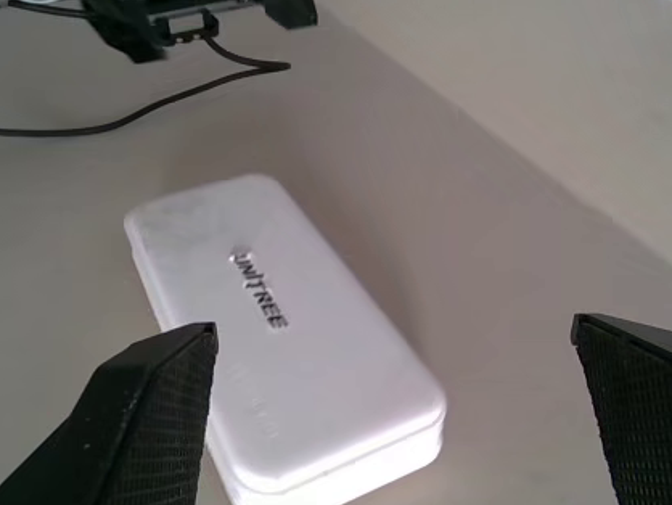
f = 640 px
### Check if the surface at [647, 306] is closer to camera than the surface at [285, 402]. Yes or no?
no

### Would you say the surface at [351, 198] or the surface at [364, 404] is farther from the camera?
the surface at [351, 198]

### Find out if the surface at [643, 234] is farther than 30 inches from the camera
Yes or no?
no

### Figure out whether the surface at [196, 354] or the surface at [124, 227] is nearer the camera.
the surface at [196, 354]

